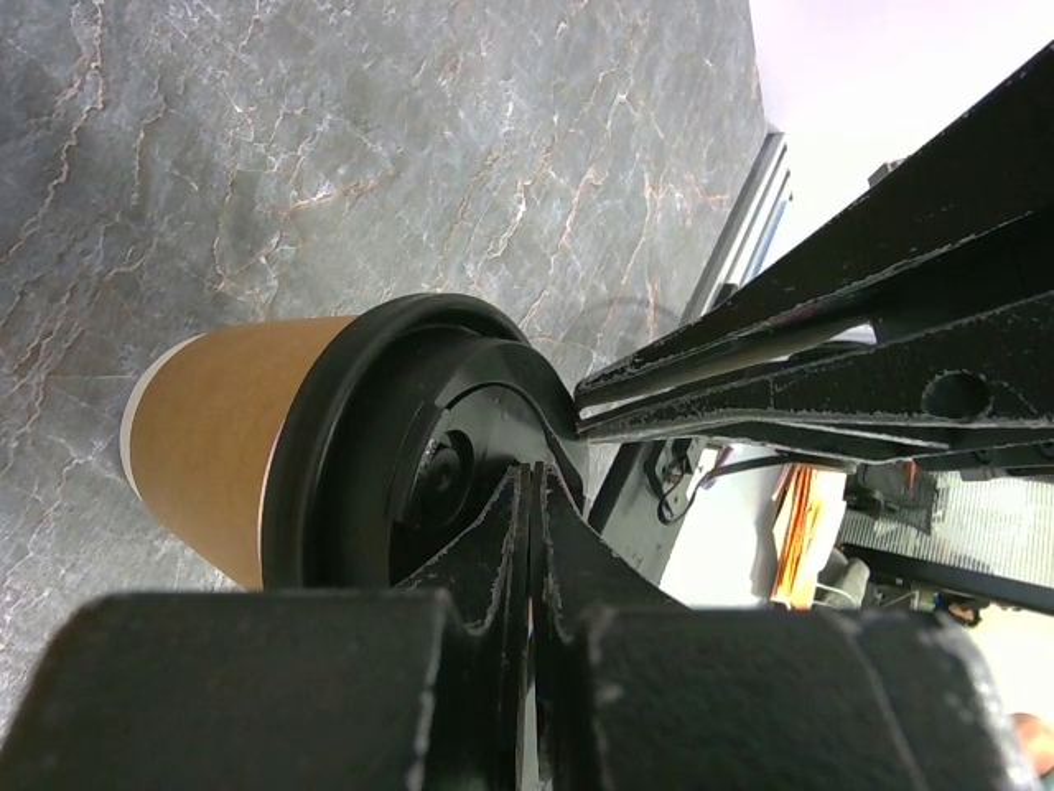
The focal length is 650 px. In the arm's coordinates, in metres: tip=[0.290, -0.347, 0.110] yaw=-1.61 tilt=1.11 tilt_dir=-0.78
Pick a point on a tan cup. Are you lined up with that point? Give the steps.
Tan cup: at (206, 411)
Going straight down, the gripper lands at: (272, 427)
Gap right in the picture ≈ -0.049 m
Gap up in the picture ≈ 0.018 m
Picture right, in the arm's axes = (cos(yaw), sin(yaw)) = (cos(-1.61), sin(-1.61)) = (-0.039, -0.999)
Picture up, in the arm's axes = (-sin(yaw), cos(yaw)) = (0.999, -0.039)
Move = gap right × picture right + gap up × picture up = -0.049 × (-0.039, -0.999) + 0.018 × (0.999, -0.039) = (0.020, 0.048) m
Goal = tip + move = (0.290, -0.347) + (0.020, 0.048) = (0.310, -0.299) m
Length of the move = √(0.020² + 0.048²) = 0.052 m
Lined up (within 0.02 m)? 0.052 ≥ 0.02, so no
